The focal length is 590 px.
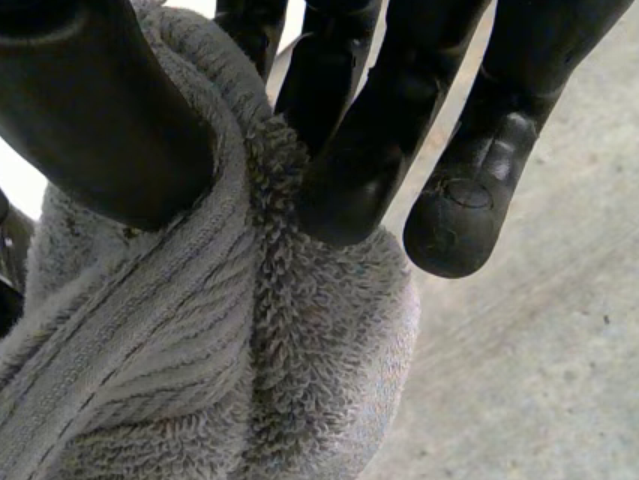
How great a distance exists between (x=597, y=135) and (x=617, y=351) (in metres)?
0.270

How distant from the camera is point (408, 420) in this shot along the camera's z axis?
781 mm

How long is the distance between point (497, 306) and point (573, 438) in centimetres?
17.8

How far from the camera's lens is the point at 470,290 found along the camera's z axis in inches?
31.35

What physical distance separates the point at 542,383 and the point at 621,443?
0.102 meters

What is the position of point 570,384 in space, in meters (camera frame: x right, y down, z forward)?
(0.295, 0.171, 0.715)

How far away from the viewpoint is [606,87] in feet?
2.601

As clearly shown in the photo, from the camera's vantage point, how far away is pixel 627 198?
745mm

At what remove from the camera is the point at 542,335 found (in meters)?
0.743

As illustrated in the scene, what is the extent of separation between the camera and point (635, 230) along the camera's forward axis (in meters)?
0.732

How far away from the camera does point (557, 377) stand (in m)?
0.724

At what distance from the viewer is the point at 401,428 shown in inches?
30.83

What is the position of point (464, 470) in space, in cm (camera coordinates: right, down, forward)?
(17.9, 28.7, 73.7)

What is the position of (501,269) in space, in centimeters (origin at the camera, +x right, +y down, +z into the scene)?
(23.3, 3.9, 78.7)

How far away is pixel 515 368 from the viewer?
74.6 centimetres
